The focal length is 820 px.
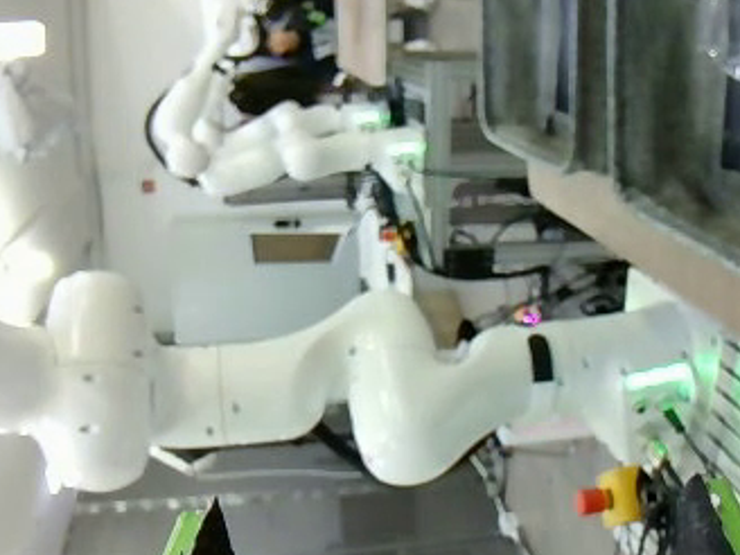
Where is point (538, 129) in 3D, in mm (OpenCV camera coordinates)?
(190, -169, 924)

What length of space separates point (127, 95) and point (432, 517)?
3.44 m

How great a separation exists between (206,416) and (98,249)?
5.17 metres

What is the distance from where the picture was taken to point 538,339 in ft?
2.97

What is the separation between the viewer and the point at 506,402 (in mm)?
876

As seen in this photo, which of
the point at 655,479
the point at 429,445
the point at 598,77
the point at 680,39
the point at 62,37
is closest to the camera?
the point at 680,39

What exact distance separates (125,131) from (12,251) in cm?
180.8

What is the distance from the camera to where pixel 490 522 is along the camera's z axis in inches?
176.74

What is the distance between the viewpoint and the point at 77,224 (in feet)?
17.10

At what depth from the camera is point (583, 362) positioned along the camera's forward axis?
89.4 centimetres

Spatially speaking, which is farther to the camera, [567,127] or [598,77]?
[567,127]

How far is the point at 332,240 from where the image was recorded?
3.53 m

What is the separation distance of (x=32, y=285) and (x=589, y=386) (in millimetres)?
3955

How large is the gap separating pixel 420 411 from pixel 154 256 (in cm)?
515.8

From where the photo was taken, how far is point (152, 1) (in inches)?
211.07

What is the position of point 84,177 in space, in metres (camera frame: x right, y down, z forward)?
(-1.986, -0.698, 5.517)

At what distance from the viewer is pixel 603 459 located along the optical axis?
2965 mm

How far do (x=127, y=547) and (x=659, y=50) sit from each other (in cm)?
395.4

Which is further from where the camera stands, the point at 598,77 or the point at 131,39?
the point at 131,39

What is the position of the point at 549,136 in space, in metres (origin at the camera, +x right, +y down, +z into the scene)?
(0.193, -0.154, 0.877)

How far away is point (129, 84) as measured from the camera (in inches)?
215.47

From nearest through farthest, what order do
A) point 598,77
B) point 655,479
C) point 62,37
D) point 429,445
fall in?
point 598,77
point 429,445
point 655,479
point 62,37

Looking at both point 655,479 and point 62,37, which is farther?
point 62,37
